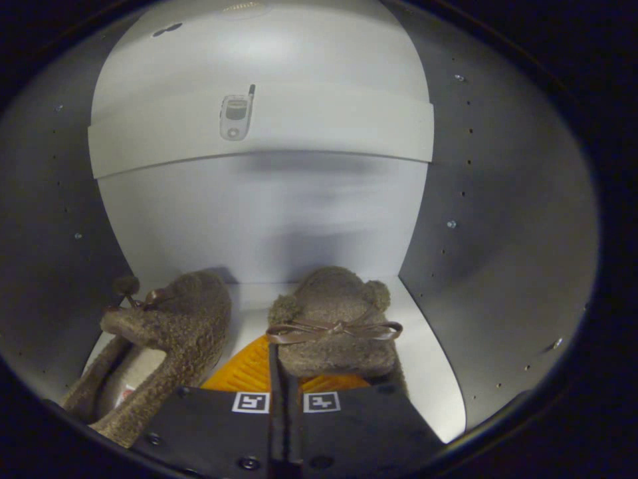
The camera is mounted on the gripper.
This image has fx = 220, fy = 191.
Estimate the distance from the camera to the point at (x=185, y=97). -> approximately 11.7 cm
Estimate the distance from the camera to the point at (x=163, y=346). -> approximately 8.6 cm
Estimate the distance from the camera to the point at (x=395, y=162). -> approximately 18.0 cm
Estimate the distance from the camera to the point at (x=463, y=300). -> approximately 14.4 cm
Estimate the distance from the camera to the point at (x=325, y=251). -> approximately 22.2 cm
Estimate the distance from the camera to the point at (x=337, y=212). -> approximately 20.0 cm
Estimate the distance from the camera to the point at (x=403, y=205). -> approximately 20.5 cm
